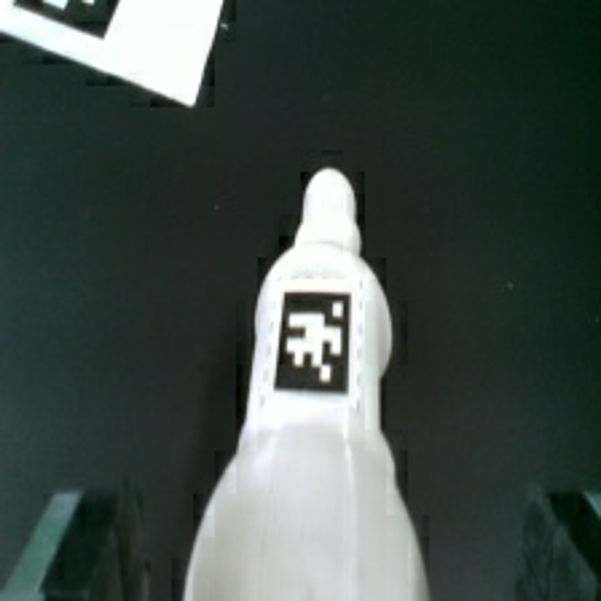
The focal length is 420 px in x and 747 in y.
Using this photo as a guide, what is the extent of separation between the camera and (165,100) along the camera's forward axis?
19.7 cm

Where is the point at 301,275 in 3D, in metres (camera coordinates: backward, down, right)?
(-0.129, -0.004, -0.001)

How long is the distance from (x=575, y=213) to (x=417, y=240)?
0.077m

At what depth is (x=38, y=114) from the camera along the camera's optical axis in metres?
0.190

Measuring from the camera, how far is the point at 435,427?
16.0 cm

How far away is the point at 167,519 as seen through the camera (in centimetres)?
14.3

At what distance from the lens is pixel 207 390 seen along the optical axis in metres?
0.157

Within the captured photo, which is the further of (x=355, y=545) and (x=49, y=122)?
(x=49, y=122)

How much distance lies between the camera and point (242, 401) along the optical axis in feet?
0.515

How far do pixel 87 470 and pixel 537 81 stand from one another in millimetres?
230

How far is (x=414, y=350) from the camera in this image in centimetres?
16.9

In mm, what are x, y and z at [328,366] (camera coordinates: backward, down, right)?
(-116, 11, 7)

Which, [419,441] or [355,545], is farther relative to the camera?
[419,441]

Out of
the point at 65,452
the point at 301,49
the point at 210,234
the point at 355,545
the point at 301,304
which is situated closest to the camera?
the point at 355,545

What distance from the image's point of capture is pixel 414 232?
0.611ft

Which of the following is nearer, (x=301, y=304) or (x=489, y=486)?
(x=301, y=304)

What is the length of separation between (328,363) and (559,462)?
0.334 ft

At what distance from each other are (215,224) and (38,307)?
0.226ft

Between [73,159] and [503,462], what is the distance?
18.8 centimetres

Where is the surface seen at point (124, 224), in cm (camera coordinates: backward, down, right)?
(-17.6, -1.7, -7.5)

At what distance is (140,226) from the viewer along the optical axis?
6.93 inches

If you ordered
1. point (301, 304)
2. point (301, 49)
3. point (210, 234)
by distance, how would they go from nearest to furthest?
point (301, 304) → point (210, 234) → point (301, 49)

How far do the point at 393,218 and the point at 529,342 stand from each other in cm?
6.2
